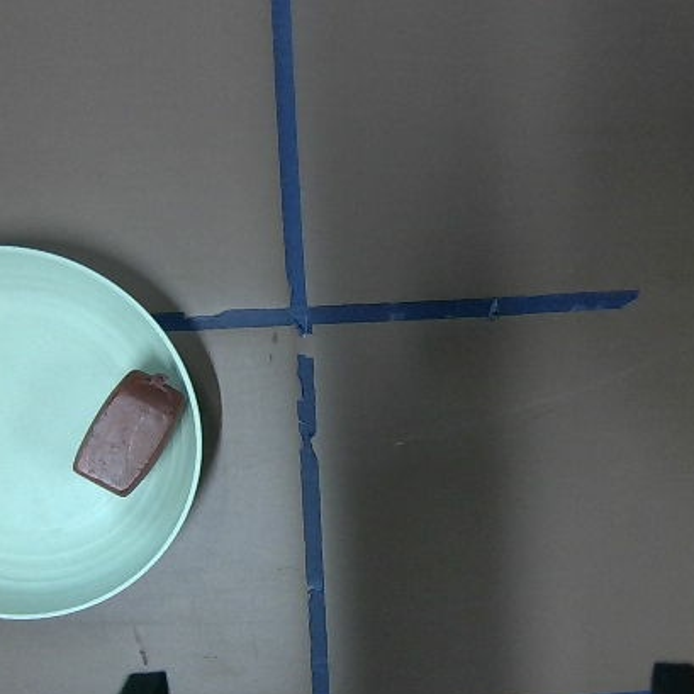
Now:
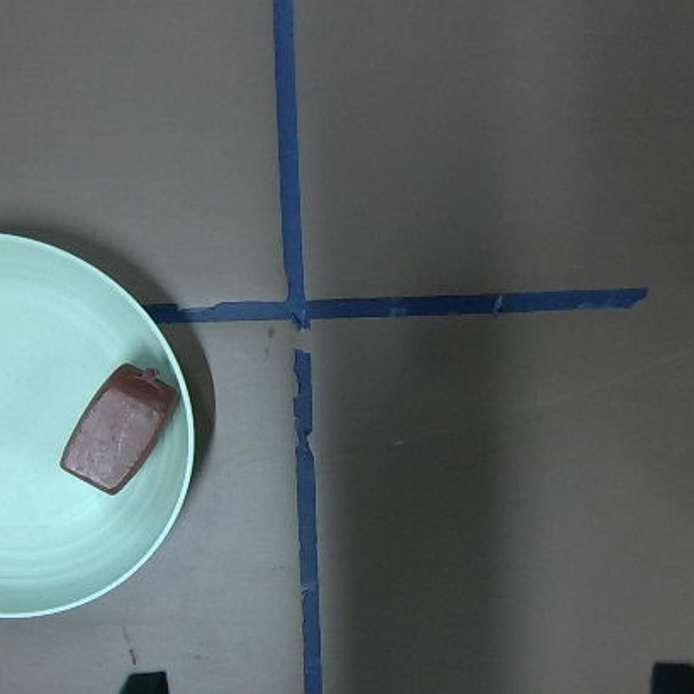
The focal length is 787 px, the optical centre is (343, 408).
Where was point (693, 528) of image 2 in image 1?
[688, 523]
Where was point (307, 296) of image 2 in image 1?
[310, 302]
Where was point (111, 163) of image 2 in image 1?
[119, 178]
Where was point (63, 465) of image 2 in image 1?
[76, 468]
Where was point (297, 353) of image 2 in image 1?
[300, 358]
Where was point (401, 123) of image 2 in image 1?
[397, 135]
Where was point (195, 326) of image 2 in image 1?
[202, 334]
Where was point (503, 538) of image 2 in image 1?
[503, 535]
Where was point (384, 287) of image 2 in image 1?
[383, 293]
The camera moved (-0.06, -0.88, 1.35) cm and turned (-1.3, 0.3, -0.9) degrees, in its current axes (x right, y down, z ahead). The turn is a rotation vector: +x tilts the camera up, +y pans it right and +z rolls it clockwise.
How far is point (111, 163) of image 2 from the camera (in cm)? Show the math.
Match in image 1: (119, 178)
Lens distortion: small
Without the rotation = (119, 178) rotated by (1.3, -0.3, 0.9) degrees = (117, 155)
Disparity in y = 155 - 163 = -8 px, too small to triangulate
Depth ≈ 40.0 cm
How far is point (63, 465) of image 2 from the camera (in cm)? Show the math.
Match in image 1: (76, 468)
Lens distortion: small
Without the rotation = (76, 468) rotated by (1.3, -0.3, 0.9) degrees = (71, 446)
Disparity in y = 446 - 465 = -19 px
Pixels from centre = 446 - 408 = 38 px
Depth = (focal length × move down - pixels from centre × move ahead) / disparity = (787 × (-0.88) - 38 × 1.35) / (-19) = (-692.56 - 51.3) / (-19) = -743.86 / (-19) = 39.2 cm
